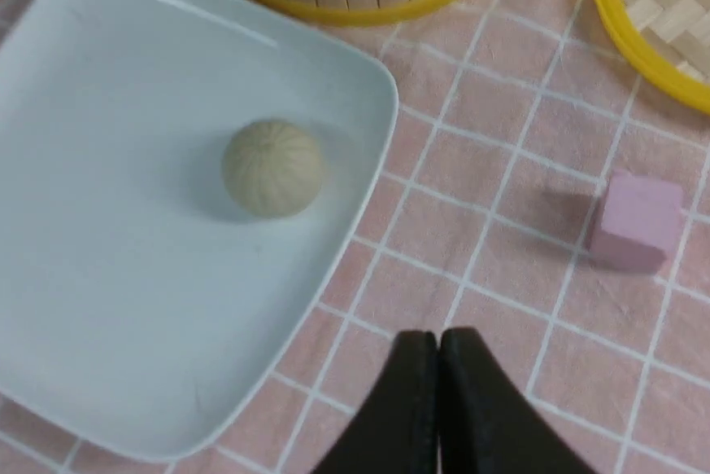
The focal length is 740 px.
With the gripper opened to 1 inch, will the pink cube near <635, 236> fit between the fingers?

No.

What is the distance between the camera and the pink cube near <635, 236>? (Unit: inches) Roughly is fine. Number only.

14

